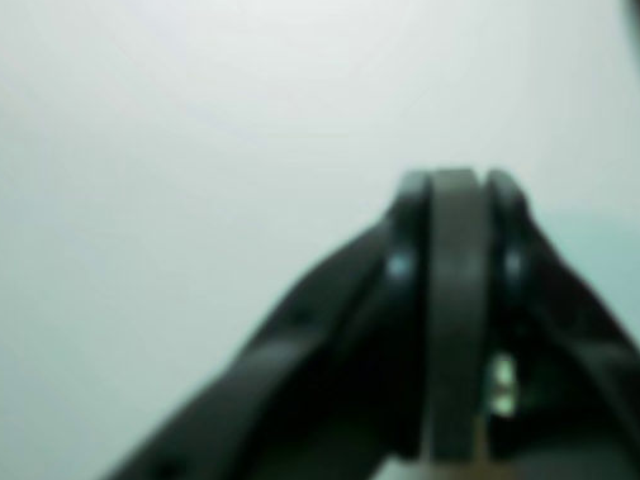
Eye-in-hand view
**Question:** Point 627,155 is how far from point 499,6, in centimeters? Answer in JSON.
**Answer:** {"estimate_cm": 3.5}

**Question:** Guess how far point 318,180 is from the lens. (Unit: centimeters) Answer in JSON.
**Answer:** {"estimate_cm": 12.9}

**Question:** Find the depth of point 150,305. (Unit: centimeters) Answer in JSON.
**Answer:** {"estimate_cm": 13.8}

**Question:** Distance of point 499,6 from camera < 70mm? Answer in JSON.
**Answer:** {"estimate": false}

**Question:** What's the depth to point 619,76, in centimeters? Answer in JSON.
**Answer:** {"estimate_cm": 11.6}

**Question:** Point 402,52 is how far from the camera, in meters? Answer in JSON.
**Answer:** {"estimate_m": 0.124}

